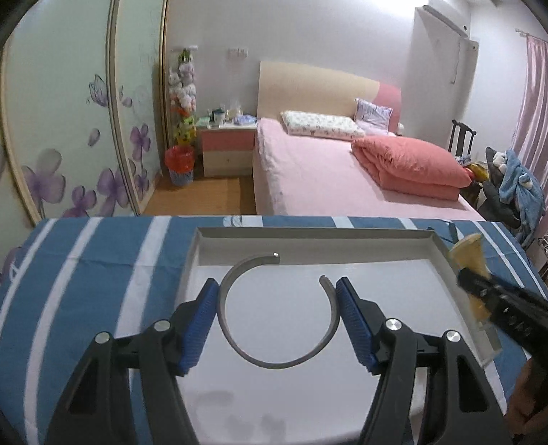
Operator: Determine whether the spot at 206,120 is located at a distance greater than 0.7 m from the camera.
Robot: Yes
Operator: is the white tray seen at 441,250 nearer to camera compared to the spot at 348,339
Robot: No
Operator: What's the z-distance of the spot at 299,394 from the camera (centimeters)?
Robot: About 13.5 cm from the camera.
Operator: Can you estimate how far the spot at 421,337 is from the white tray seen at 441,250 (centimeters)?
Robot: My estimate is 25.6 cm.
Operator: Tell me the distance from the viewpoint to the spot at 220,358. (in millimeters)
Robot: It's about 155 mm away.
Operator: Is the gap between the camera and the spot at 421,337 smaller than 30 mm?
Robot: No
